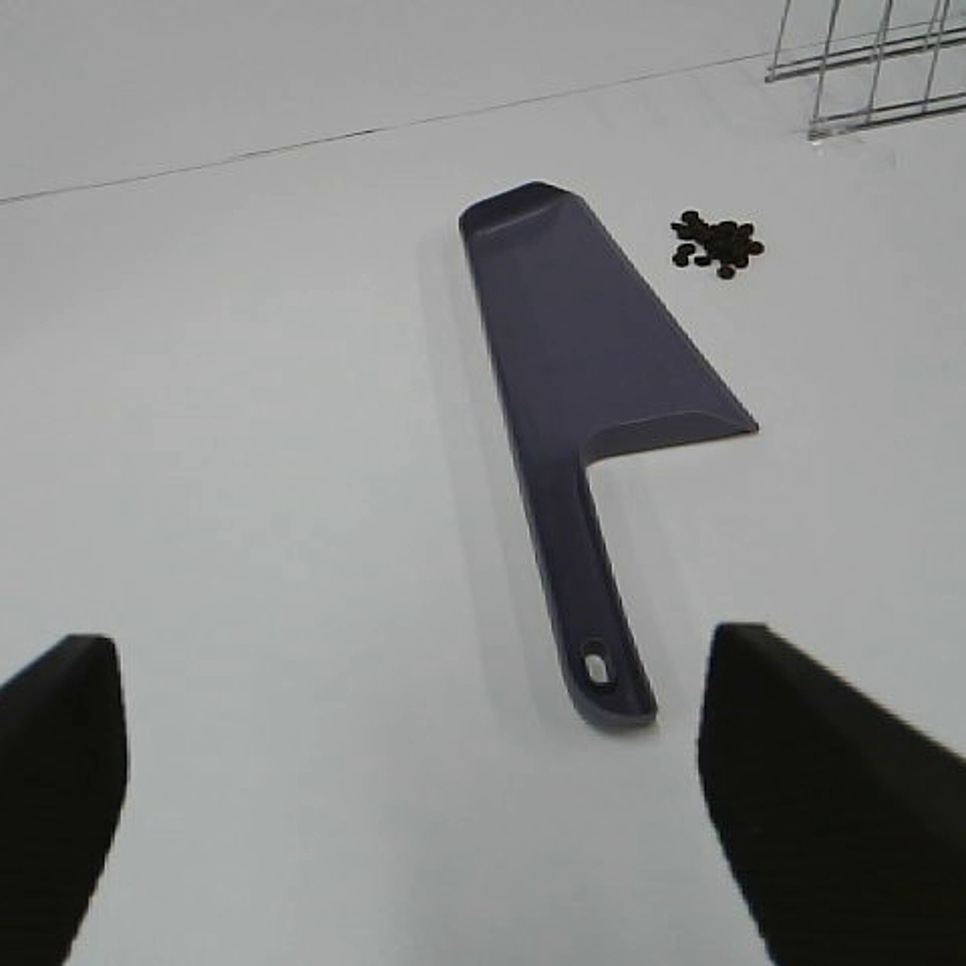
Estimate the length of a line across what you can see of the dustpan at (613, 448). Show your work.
Real span ~ 11.3 cm
Edge pixels: (518, 471), (751, 416)
Span in the image = sqrt((751 - 518)**2 + (471 - 416)**2) = 239 px
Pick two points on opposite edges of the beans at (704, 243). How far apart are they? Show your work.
Real span ~ 4.2 cm
Edge pixels: (676, 237), (752, 255)
Span in the image = sqrt((752 - 676)**2 + (255 - 237)**2) = 78 px
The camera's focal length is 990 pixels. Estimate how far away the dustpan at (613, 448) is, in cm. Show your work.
Depth = focal length * real span / span in the image = 990 * 11.3 / 239 = 46.8 cm
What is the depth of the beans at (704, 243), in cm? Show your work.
Depth = focal length * real span / span in the image = 990 * 4.2 / 78 = 53.3 cm
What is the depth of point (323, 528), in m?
0.452
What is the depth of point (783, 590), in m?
0.405
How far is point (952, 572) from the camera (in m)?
0.401
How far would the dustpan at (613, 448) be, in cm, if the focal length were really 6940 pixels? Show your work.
Depth = focal length * real span / span in the image = 6940 * 11.3 / 239 = 328.1 cm
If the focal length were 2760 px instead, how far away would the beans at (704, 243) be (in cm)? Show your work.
Depth = focal length * real span / span in the image = 2760 * 4.2 / 78 = 148.6 cm
